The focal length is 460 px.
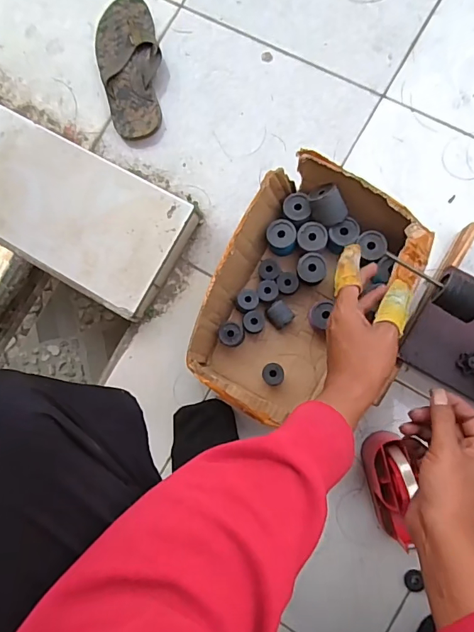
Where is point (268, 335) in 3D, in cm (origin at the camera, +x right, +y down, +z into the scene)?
(5.0, 3.1, 73.0)

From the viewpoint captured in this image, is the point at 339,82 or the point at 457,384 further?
the point at 339,82

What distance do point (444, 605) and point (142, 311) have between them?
0.553m

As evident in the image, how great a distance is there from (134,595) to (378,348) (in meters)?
0.320

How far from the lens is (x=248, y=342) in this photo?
0.728 metres

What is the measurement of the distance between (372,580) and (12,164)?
879 mm

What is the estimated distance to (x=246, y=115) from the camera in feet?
2.597

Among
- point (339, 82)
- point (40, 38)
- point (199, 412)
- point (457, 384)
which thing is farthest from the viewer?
point (40, 38)

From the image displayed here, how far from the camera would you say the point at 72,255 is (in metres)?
0.740

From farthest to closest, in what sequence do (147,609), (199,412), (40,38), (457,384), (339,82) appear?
(40,38)
(339,82)
(199,412)
(457,384)
(147,609)

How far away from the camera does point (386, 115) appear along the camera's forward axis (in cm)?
76.3

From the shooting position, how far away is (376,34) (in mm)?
788

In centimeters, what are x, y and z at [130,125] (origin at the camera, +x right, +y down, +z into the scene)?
(-18.5, -32.9, 79.4)

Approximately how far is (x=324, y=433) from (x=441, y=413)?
0.512 ft

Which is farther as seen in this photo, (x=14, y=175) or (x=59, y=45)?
(x=59, y=45)

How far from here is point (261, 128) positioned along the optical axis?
2.574 feet

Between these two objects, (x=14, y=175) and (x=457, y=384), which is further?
(x=14, y=175)

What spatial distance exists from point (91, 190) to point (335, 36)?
492 mm

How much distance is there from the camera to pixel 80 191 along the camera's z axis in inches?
29.98

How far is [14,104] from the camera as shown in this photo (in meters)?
0.842

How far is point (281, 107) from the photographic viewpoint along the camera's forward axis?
0.785m

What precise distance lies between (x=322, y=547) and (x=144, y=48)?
87.8 centimetres

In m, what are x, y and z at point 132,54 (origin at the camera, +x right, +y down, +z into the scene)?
(-0.182, -0.457, 0.805)
